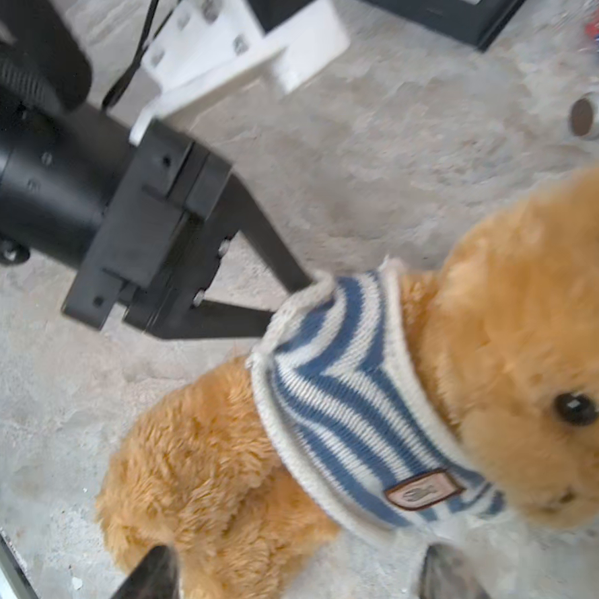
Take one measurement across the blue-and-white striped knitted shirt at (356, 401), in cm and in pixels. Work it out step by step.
Physical size ~ 10.5 cm
Edge pixels: (305, 290), (413, 524)
Apparent size = sqrt((413 - 305)**2 + (524 - 290)**2) = 258 px
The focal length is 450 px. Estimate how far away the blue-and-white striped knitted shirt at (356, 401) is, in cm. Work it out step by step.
Distance = focal length * physical size / apparent size = 450 * 10.5 / 258 = 18.3 cm
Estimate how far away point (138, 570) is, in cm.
8.2
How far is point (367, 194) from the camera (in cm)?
35.8
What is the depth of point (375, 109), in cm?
38.4
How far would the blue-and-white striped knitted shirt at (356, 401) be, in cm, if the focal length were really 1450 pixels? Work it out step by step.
Distance = focal length * physical size / apparent size = 1450 * 10.5 / 258 = 59.0 cm
